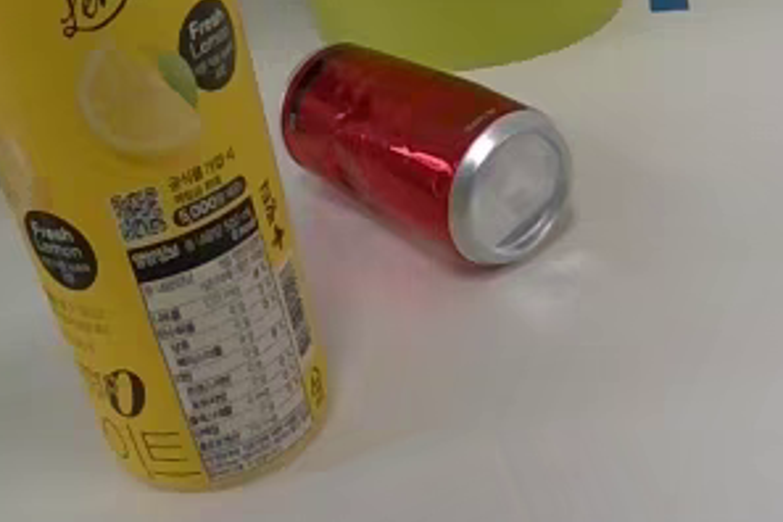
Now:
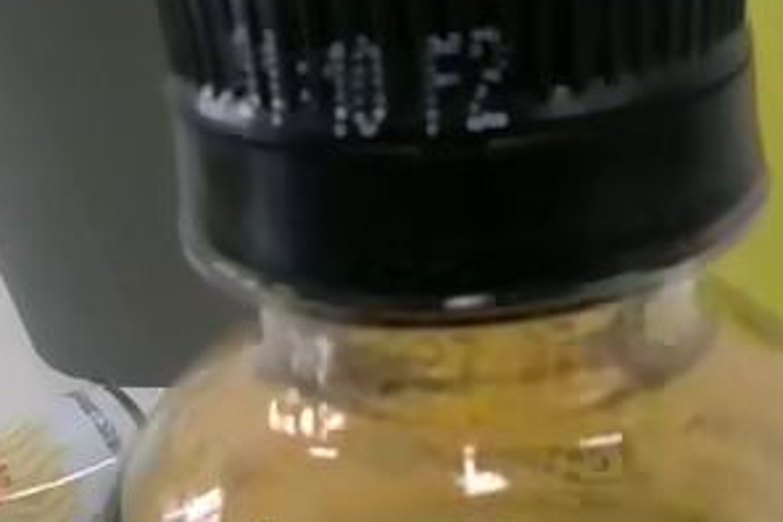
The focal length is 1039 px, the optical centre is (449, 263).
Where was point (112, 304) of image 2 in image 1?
out of view
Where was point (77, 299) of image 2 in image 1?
out of view
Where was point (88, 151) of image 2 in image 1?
out of view
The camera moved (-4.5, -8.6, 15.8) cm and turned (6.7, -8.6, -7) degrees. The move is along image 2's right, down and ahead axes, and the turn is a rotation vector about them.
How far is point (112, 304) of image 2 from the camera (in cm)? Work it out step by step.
In image 1: out of view, so can't triangulate
Depth by eye ≈ 37.0 cm
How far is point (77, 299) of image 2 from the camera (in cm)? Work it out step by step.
In image 1: out of view, so can't triangulate
Depth by eye ≈ 37.4 cm
